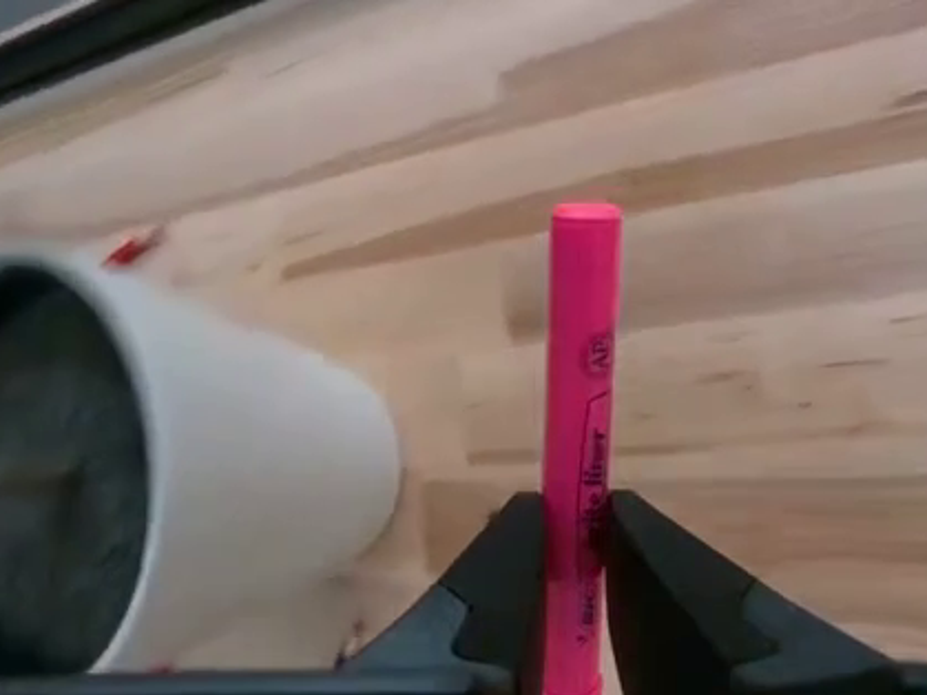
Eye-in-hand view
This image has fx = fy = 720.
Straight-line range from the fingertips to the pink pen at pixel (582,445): 14 mm.
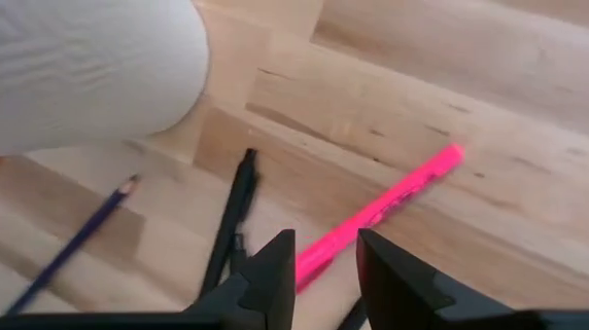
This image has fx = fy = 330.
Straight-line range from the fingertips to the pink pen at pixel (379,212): 74 mm.
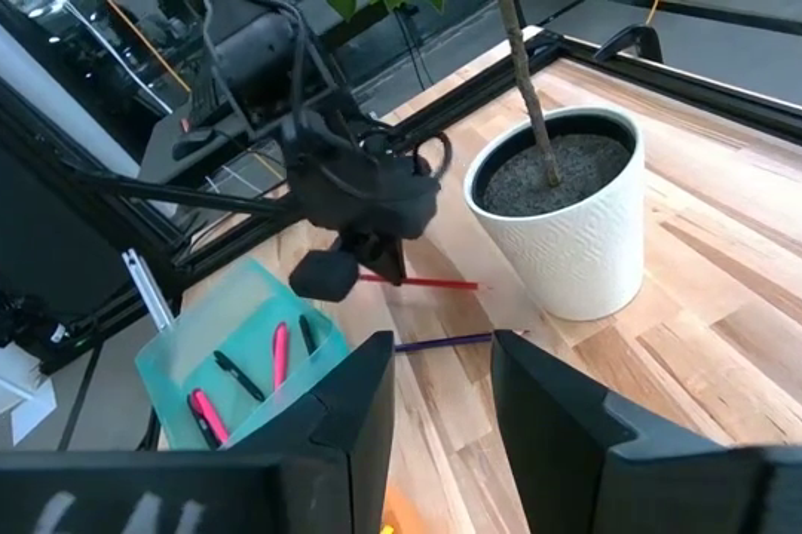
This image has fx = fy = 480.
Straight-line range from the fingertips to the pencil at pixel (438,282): 422 mm.
